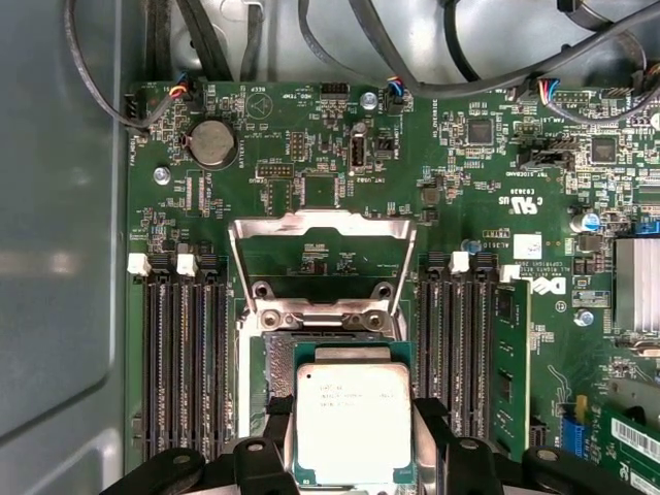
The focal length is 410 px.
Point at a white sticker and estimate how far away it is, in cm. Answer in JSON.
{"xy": [528, 244], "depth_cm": 18.7}
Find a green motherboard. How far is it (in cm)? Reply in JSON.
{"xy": [498, 180], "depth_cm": 18.8}
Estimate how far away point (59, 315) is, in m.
0.14
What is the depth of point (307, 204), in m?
0.19
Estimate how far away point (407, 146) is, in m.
0.19
